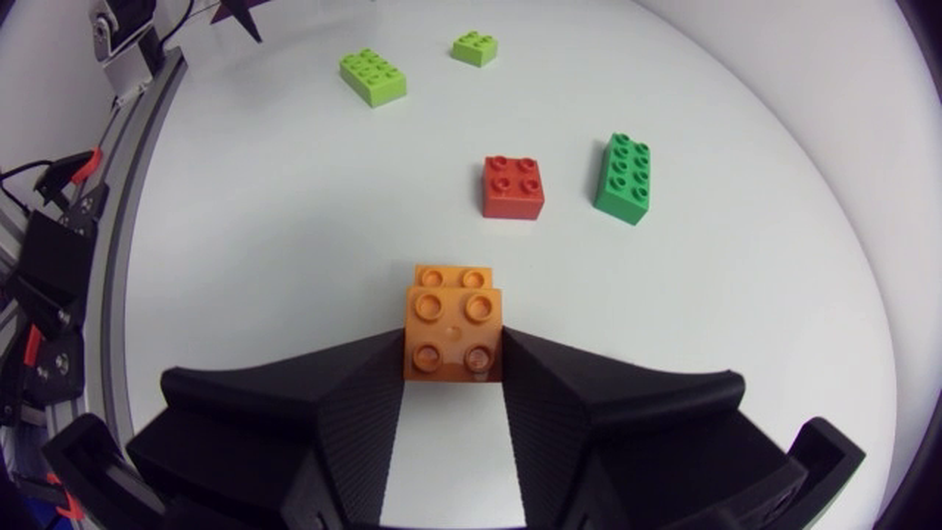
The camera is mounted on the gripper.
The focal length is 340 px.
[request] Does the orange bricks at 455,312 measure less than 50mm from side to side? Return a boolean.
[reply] true
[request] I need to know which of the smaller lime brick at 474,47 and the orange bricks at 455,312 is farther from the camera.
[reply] smaller lime brick
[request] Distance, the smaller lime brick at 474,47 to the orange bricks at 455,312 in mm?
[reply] 251
